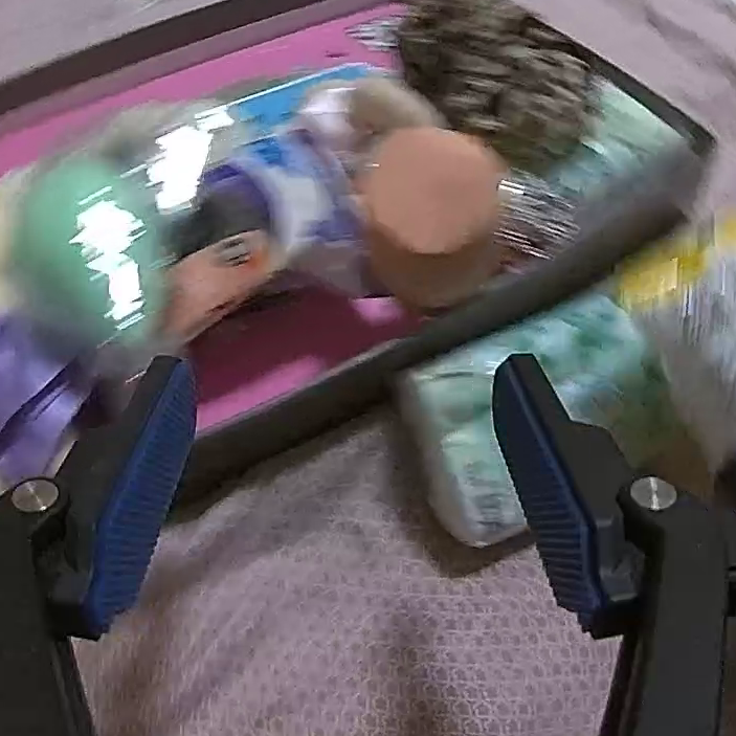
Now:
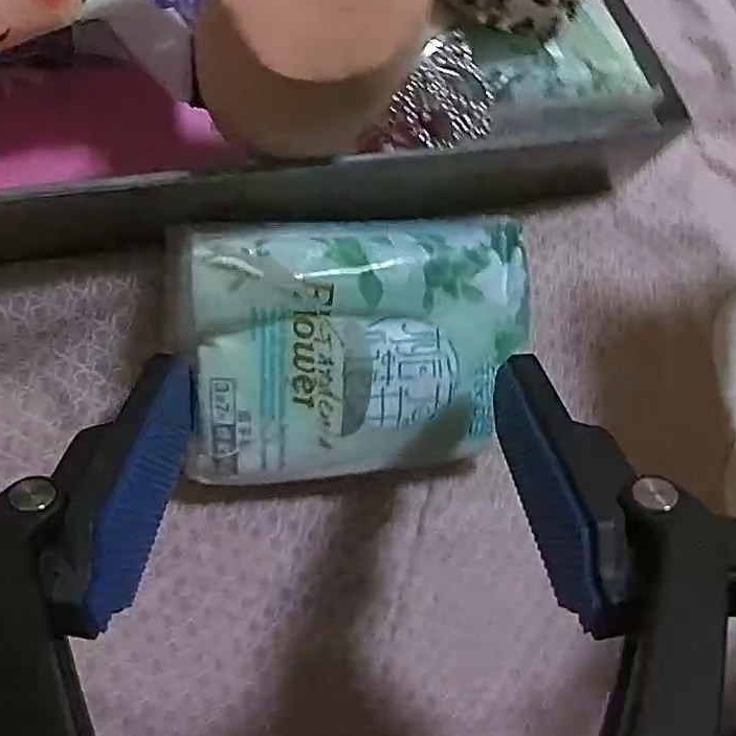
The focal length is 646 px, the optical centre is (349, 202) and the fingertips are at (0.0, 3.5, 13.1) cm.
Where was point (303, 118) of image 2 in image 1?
[453, 275]
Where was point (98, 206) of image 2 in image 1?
[338, 387]
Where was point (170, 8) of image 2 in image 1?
[336, 241]
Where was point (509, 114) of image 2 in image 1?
[584, 209]
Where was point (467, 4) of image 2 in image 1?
[518, 147]
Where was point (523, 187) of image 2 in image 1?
[618, 249]
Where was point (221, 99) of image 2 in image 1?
[398, 286]
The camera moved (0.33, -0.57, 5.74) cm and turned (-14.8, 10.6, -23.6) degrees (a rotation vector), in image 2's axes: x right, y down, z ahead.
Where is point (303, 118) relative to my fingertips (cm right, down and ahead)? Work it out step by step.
Match in image 1: (453, 275)
Lens distortion: small
With the camera's turn undone = (453, 275) rotated by (14.8, -10.6, 23.6) degrees = (332, 122)
Parallax in x = 332 - 303 = 29 px
Pixels from centre = 332 - 349 = -17 px
Depth = (focal length · move right - pixels from centre · move ahead) / parallax = (646 · 0.33 - (-17) · 5.74) / 29 = (213.18 - (-97.58)) / 29 = 310.76 / 29 = 10.7 cm
Right of the camera = (x - centre x) · depth / focal length = (303 - 349) · 10.7 / 646 = -0.8 cm
Down from the camera = (y - centre y) · depth / focal length = (118 - 202) · 10.7 / 646 = -1.4 cm
Offset = (right, down, depth) - fingertips = (-0.8, -1.4, 10.7) - (0.0, 3.5, 13.1) = (-0.8, -4.9, -2.4) cm
Between the fingers? no
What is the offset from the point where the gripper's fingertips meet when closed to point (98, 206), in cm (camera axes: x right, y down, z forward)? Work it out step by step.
Match in image 1: (338, 387)
Lens distortion: too large to triangulate
Estimated depth ≈ 11.8 cm
Right of the camera ≈ -4.8 cm
Down from the camera ≈ 0.1 cm
Offset = (right, down, depth) - fingertips = (-4.8, 0.1, 11.8) - (0.0, 3.5, 13.1) = (-4.8, -3.4, -1.3) cm
Between the fingers? no
